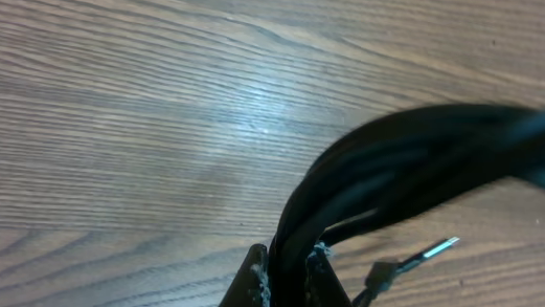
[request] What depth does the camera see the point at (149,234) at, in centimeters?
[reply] That's 23.8 centimeters.
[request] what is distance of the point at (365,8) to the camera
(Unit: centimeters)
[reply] Around 27.8 centimeters.
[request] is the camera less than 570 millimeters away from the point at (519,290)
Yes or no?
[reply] yes
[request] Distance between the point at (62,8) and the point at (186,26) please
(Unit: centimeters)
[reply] Close to 7.8 centimeters.
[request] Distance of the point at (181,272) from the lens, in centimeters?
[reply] The camera is 24.3 centimeters from the point at (181,272).
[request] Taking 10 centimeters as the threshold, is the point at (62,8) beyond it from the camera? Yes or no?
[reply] yes
